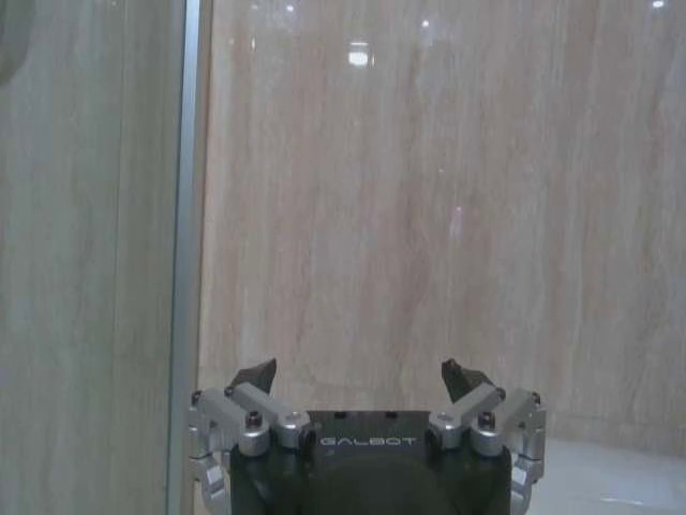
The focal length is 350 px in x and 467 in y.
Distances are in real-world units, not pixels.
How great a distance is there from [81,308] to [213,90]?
1.170 feet

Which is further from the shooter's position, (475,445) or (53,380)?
(53,380)

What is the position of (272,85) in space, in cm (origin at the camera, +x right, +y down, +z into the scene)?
(-12.8, -22.9, 58.1)

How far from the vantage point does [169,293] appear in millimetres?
561

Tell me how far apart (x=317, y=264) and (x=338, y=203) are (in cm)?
8.4

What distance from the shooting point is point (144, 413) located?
558 millimetres

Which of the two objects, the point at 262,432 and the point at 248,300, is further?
the point at 248,300

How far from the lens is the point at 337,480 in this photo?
0.12m

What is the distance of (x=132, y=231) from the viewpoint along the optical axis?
572 mm

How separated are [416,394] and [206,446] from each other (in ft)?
1.55

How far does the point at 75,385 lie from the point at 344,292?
0.48m

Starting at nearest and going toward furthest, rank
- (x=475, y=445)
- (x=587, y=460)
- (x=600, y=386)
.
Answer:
(x=475, y=445) < (x=587, y=460) < (x=600, y=386)

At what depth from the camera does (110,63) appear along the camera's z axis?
56.9cm

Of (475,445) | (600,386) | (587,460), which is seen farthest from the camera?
(600,386)

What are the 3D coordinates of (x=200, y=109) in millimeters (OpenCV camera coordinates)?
(-242, -191, 563)

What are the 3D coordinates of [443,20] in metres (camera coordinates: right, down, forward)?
(0.155, -0.300, 0.560)

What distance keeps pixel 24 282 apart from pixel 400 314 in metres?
0.65

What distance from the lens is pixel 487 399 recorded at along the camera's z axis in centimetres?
14.6

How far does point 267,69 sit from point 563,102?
1.604 feet

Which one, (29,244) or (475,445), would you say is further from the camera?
(29,244)

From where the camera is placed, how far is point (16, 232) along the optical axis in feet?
1.92

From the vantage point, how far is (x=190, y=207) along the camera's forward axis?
560 millimetres

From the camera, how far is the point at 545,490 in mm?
400
